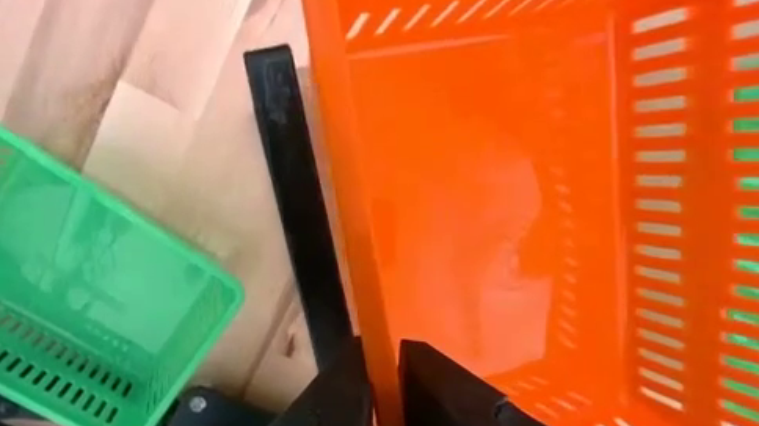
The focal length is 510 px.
Query: Project the fingertip-to-orange basket at (587, 152) vector onto the approach axis: how long is it?
Result: 115 mm.
Query: how much to move the arm left or right and up or down so it lines up with the orange basket at (587, 152)
Result: Right: 90 mm and up: 27 mm.
Query: Find the left/right offset of the green basket at (16, 274) relative to the tips of the gripper.
Result: Left: 195 mm.
Query: Along the tool's pointing axis, how far past the tip is the green basket at (16, 274)?
Result: 171 mm.
